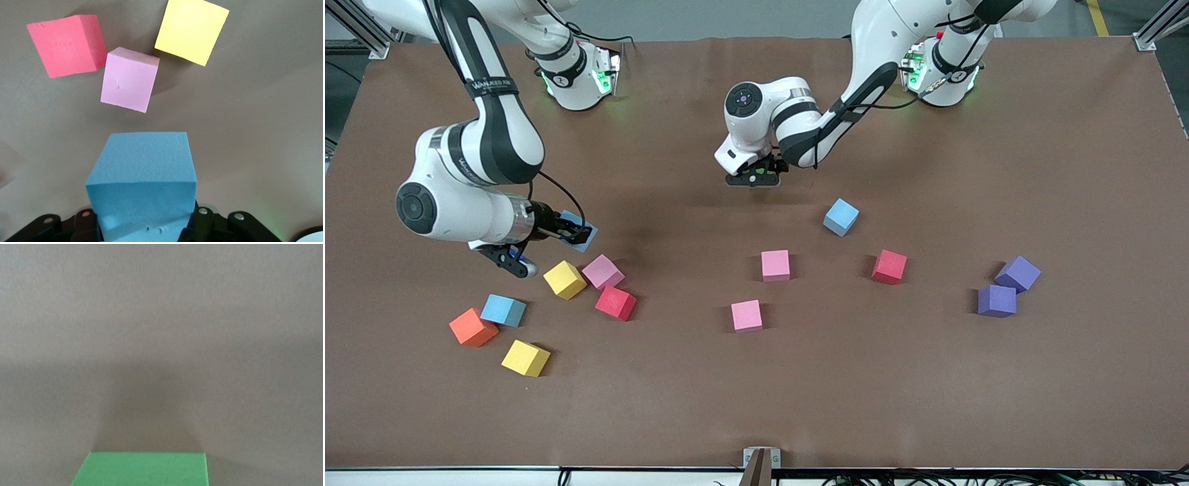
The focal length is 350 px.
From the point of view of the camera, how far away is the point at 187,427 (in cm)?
17.7

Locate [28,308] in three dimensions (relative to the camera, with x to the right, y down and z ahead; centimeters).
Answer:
(-6.5, -2.7, 17.1)

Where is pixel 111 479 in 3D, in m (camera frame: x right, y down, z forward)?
(-0.023, 0.051, 0.152)

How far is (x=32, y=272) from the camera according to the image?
168 mm

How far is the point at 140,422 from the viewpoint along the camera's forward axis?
0.584 feet

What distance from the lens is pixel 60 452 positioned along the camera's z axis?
0.600 feet

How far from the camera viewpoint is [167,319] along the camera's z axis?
0.552 feet

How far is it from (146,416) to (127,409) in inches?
0.40

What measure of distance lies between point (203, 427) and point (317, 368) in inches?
2.43

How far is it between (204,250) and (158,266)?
0.072ft

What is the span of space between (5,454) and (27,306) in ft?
0.266

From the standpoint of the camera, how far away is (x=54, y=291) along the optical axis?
6.66 inches

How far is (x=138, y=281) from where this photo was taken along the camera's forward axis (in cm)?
16.6

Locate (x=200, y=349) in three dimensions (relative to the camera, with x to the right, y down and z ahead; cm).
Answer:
(1.9, -0.7, 17.0)

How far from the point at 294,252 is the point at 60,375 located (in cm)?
12.4

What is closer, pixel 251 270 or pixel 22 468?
pixel 251 270

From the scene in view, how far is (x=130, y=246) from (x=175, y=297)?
0.030 m

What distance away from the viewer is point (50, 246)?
0.166m

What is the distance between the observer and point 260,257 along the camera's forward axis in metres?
0.161
